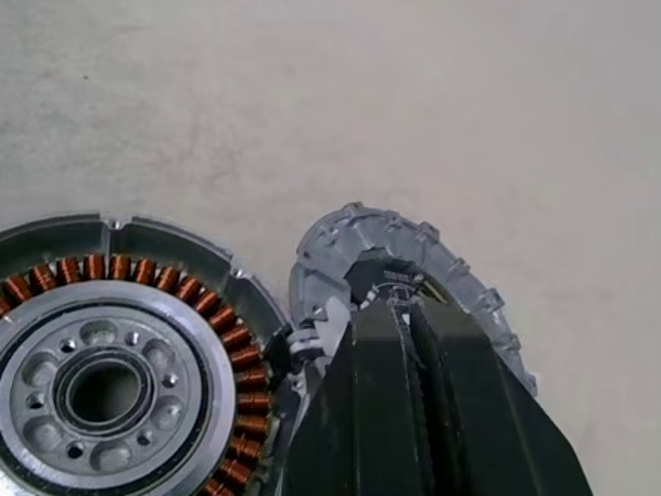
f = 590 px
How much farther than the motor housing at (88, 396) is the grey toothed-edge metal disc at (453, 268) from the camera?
Approximately 5.4cm.
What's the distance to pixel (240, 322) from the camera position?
Approximately 15.4cm.
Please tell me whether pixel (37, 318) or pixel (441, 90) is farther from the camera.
Pixel (441, 90).
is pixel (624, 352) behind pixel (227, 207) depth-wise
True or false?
True.
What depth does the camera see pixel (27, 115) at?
Approximately 19.2cm.
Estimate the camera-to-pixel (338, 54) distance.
Approximately 27.7cm.
